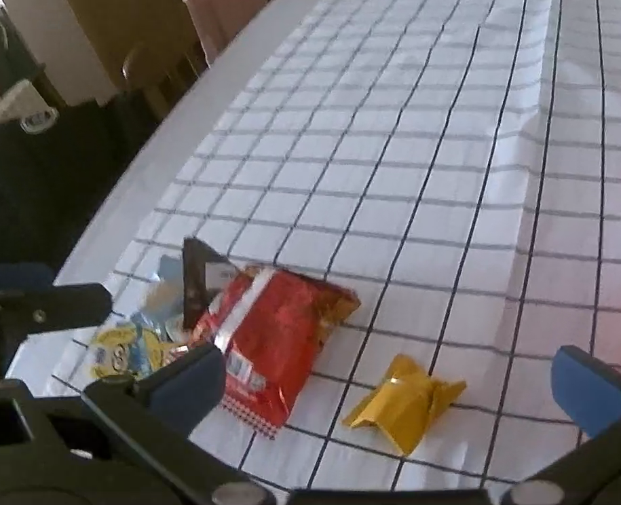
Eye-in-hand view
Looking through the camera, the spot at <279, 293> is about 31.7 centimetres away.
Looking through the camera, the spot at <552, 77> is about 40.3 centimetres away.
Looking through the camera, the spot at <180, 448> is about 6.9 centimetres away.
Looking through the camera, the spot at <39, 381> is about 40.0 centimetres away.
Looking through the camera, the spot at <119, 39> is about 216.6 centimetres away.
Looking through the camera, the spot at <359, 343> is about 31.7 centimetres away.
